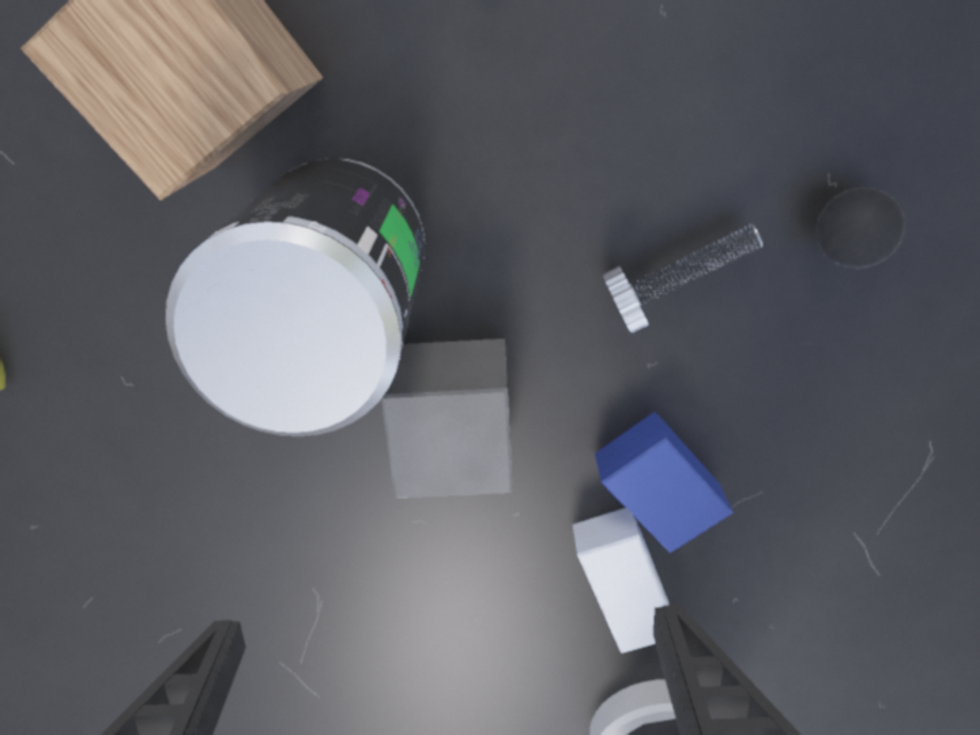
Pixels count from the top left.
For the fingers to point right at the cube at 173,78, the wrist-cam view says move up.
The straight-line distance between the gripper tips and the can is 130 mm.
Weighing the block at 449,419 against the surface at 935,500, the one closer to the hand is the block at 449,419.
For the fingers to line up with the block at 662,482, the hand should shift 91 mm right.
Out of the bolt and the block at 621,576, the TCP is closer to the bolt.
